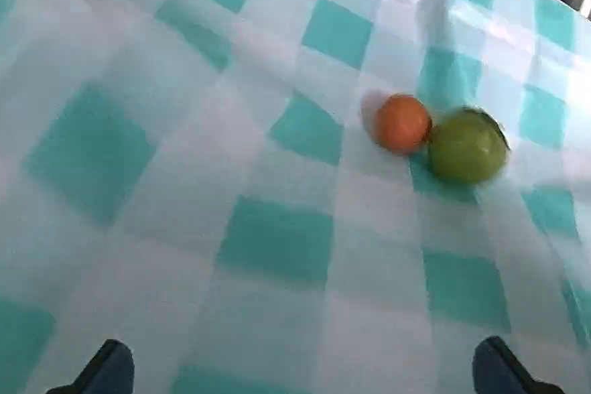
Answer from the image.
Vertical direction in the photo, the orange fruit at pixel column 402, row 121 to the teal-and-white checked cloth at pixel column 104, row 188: down.
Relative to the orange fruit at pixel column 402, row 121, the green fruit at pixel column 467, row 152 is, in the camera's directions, 5 cm to the right, 2 cm down and 0 cm back.
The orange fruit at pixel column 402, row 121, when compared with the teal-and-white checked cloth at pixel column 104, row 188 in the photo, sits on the right.
